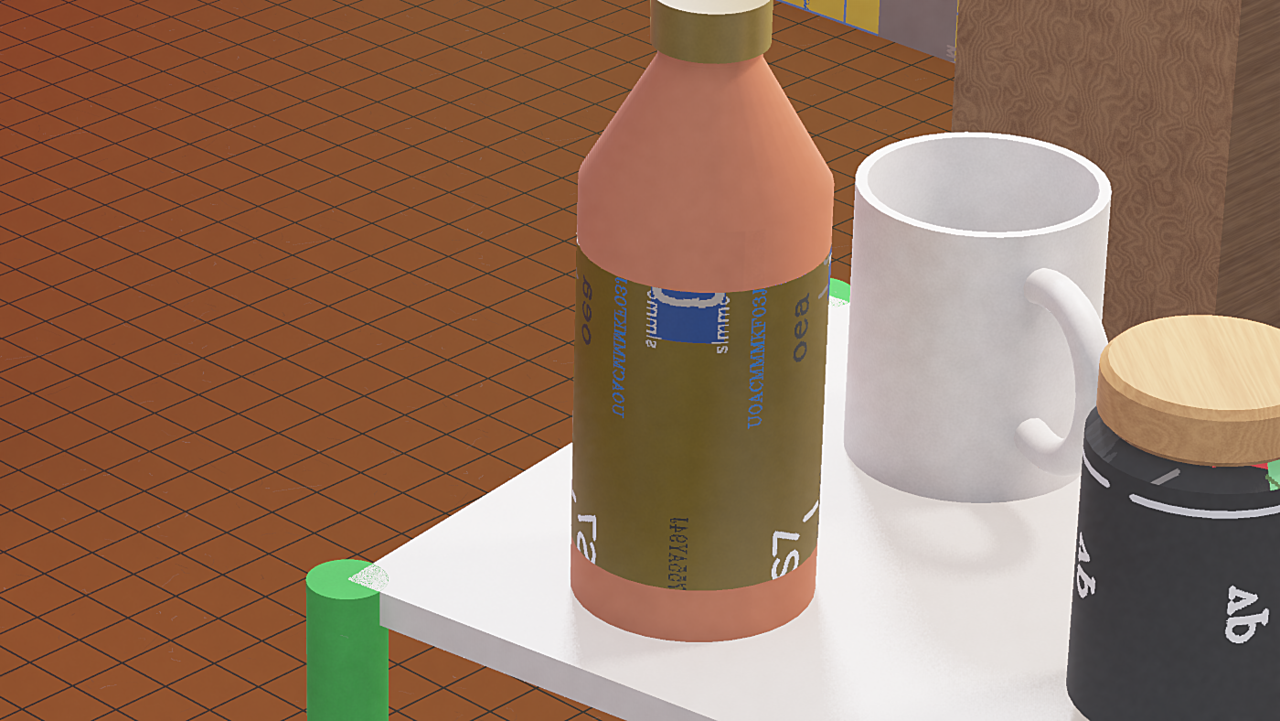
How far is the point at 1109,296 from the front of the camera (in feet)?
9.758

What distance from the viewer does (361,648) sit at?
4.108 ft

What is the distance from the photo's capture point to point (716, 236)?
1179 millimetres

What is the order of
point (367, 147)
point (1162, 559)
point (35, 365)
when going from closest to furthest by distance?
1. point (1162, 559)
2. point (35, 365)
3. point (367, 147)

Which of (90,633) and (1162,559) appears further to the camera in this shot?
(90,633)

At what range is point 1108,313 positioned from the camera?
2979 mm

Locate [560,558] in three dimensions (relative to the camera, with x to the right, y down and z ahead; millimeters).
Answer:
(-21, 52, 1267)

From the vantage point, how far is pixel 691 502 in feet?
3.974

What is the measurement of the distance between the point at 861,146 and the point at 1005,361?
3553mm

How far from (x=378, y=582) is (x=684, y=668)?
89 mm

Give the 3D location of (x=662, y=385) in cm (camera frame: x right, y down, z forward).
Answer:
(0.6, 0.6, 119.9)

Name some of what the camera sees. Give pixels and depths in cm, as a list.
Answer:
- bottle (700, 340): 119.1 cm

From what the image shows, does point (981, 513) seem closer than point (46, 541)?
Yes

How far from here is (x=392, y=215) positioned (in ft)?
15.265

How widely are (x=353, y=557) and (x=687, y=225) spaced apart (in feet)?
9.437

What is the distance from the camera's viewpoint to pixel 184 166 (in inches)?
186.82

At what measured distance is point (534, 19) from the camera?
16.750 feet

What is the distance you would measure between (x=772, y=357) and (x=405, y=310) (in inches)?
128.97
